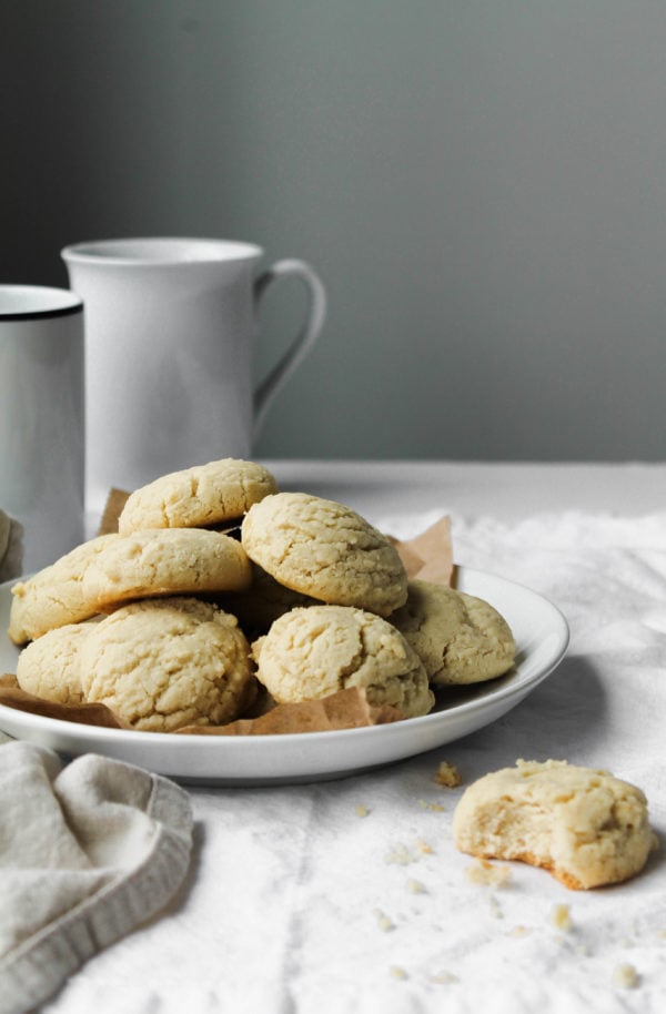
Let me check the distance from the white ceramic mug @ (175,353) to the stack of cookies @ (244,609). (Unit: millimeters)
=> Roughly 238 mm
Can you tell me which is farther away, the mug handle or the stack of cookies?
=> The mug handle
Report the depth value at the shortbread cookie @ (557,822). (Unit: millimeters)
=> Roughly 549 mm
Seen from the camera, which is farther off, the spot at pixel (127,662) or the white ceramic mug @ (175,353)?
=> The white ceramic mug @ (175,353)
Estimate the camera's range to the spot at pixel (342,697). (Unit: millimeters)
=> Roughly 579 mm
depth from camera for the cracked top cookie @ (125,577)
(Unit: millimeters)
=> Roughly 598 mm
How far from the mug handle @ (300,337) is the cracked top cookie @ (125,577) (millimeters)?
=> Roughly 334 mm
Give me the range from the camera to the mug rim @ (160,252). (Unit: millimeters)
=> Roughly 915 mm
